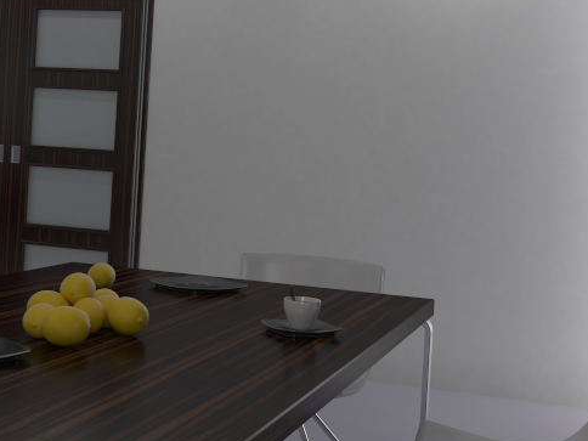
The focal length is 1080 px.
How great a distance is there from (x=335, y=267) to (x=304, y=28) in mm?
2206

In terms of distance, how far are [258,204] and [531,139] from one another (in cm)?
145

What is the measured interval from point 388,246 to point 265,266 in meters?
1.86

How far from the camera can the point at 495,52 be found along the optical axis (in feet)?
17.5

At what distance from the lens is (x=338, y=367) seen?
2.02 metres

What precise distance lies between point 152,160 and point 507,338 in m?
2.09

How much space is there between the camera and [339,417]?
4811 mm

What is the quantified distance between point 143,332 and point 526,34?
11.6 ft

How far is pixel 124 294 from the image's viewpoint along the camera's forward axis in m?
2.74

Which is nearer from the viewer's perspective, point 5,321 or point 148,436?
point 148,436

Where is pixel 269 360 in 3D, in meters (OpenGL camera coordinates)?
(-0.05, -0.26, -2.04)

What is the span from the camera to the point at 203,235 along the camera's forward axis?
19.1 feet

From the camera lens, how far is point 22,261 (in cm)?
616

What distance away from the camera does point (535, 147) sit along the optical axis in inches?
209

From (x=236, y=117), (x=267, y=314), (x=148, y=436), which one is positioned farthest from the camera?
(x=236, y=117)

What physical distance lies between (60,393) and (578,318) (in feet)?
13.1

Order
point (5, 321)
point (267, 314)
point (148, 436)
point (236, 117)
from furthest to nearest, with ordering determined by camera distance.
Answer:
point (236, 117) > point (267, 314) > point (5, 321) > point (148, 436)

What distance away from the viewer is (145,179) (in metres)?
5.89

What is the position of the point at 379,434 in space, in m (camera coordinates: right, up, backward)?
(0.35, -0.89, -4.58)

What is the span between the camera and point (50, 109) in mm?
6081

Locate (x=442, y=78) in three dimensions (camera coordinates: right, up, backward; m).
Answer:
(0.75, 0.71, -5.40)

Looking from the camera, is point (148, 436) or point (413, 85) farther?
point (413, 85)

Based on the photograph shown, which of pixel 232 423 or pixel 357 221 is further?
pixel 357 221
